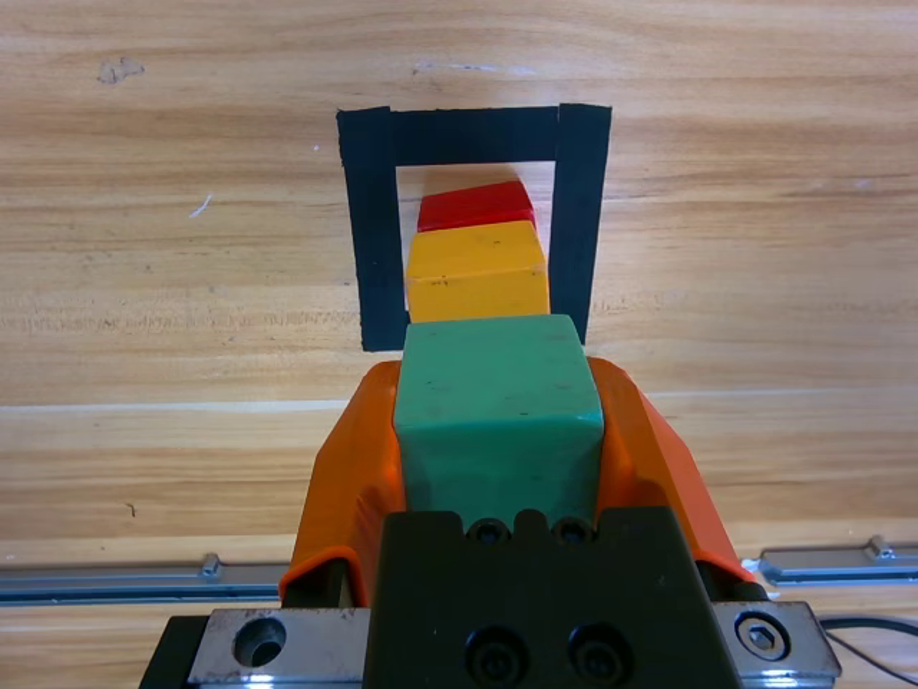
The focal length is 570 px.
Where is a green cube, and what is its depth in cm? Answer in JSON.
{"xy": [498, 412], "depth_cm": 10.9}
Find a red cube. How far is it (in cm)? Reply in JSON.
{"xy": [502, 201], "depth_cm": 20.4}
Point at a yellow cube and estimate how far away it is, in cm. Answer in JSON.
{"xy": [479, 272], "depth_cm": 15.7}
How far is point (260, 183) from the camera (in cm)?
22.1
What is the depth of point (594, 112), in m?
0.210
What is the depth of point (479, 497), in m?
0.118
